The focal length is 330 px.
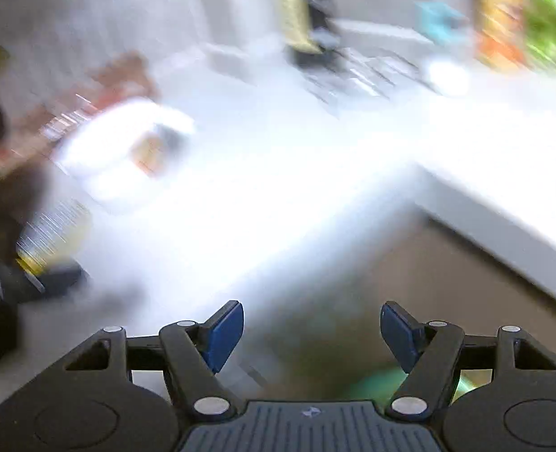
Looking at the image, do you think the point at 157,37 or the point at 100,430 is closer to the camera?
the point at 100,430

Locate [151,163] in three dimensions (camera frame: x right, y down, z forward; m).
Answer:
(-0.158, -0.077, 0.389)

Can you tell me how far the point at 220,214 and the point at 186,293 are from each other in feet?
0.278

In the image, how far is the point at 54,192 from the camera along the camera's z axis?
1.469 feet

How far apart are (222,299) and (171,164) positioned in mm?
220

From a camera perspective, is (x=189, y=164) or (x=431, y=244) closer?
(x=431, y=244)

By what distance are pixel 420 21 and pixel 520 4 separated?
235 mm

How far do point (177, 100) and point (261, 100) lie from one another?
19.5cm

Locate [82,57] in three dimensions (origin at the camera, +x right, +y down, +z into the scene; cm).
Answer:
(-41.6, -34.5, 54.4)

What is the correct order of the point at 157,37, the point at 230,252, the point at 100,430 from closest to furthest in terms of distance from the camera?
1. the point at 100,430
2. the point at 230,252
3. the point at 157,37

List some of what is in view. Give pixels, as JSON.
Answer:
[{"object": "green trash bin", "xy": [375, 381]}]

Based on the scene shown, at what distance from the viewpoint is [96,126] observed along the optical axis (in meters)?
0.405

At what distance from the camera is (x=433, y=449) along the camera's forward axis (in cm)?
4.1

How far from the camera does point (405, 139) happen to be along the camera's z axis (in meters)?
0.320

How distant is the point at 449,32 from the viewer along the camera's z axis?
34.2 centimetres

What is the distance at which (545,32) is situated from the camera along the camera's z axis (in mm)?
360

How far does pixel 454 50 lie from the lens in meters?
0.363

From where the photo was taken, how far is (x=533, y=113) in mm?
309
